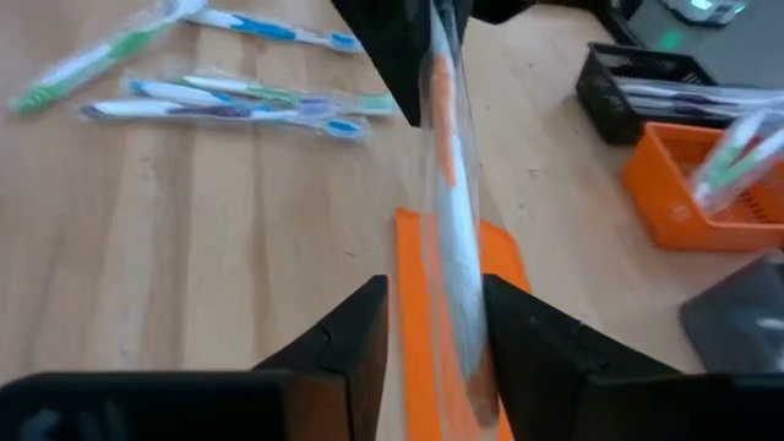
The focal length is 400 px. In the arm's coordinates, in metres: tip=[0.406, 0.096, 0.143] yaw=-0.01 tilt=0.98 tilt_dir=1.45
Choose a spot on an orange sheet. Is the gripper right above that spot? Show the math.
Orange sheet: at (502, 262)
Where the gripper would land: (432, 289)
Offset right in the picture ~ 0.098 m
Offset up in the picture ~ 0.101 m
Picture right, in the arm's axes = (cos(yaw), sin(yaw)) = (cos(-0.01), sin(-0.01)) = (1.000, -0.010)
Picture up, in the arm's axes = (-sin(yaw), cos(yaw)) = (0.010, 1.000)
Move = offset right * picture right + offset up * picture up = 0.098 * (1.000, -0.010) + 0.101 * (0.010, 1.000) = (0.099, 0.100) m
Goal = tip + move = (0.406, 0.096) + (0.099, 0.100) = (0.505, 0.196) m
Length of the move = sqrt(0.099**2 + 0.100**2) = 0.141 m
Lined up (within 0.02 m)? 0.141 >= 0.02, so no
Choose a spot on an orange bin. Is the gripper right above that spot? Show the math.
Orange bin: at (744, 228)
Where the gripper would land: (432, 289)
Offset right in the picture ~ 0.287 m
Offset up in the picture ~ 0.129 m
Picture right, in the arm's axes = (cos(yaw), sin(yaw)) = (cos(-0.01), sin(-0.01)) = (1.000, -0.010)
Picture up, in the arm's axes = (-sin(yaw), cos(yaw)) = (0.010, 1.000)
Move = offset right * picture right + offset up * picture up = 0.287 * (1.000, -0.010) + 0.129 * (0.010, 1.000) = (0.288, 0.126) m
Goal = tip + move = (0.406, 0.096) + (0.288, 0.126) = (0.694, 0.222) m
Length of the move = sqrt(0.288**2 + 0.126**2) = 0.314 m
Lined up (within 0.02 m)? 0.314 >= 0.02, so no
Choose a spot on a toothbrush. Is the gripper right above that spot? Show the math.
Toothbrush: at (265, 28)
Where the gripper would land: (432, 289)
Offset right in the picture ~ -0.118 m
Offset up in the picture ~ 0.324 m
Picture right, in the arm's axes = (cos(yaw), sin(yaw)) = (cos(-0.01), sin(-0.01)) = (1.000, -0.010)
Picture up, in the arm's axes = (-sin(yaw), cos(yaw)) = (0.010, 1.000)
Move = offset right * picture right + offset up * picture up = -0.118 * (1.000, -0.010) + 0.324 * (0.010, 1.000) = (-0.115, 0.325) m
Goal = tip + move = (0.406, 0.096) + (-0.115, 0.325) = (0.291, 0.421) m
Length of the move = sqrt((-0.115)**2 + 0.325**2) = 0.345 m
Lined up (within 0.02 m)? 0.345 >= 0.02, so no
